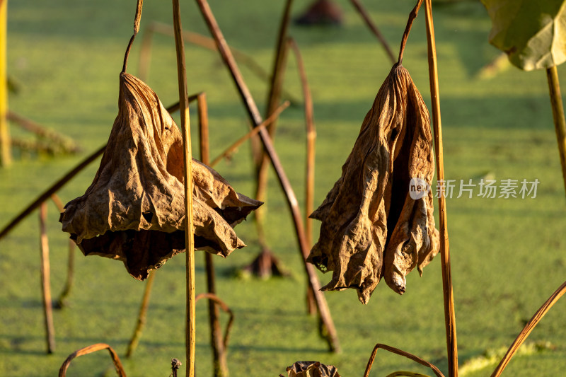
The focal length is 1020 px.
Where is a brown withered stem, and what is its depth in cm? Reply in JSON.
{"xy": [308, 156], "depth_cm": 154.7}
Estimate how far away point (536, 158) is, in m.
2.040
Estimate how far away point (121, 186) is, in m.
1.054
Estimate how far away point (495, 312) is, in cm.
162.4
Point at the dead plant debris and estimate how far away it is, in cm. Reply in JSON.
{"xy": [381, 196], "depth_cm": 107.8}
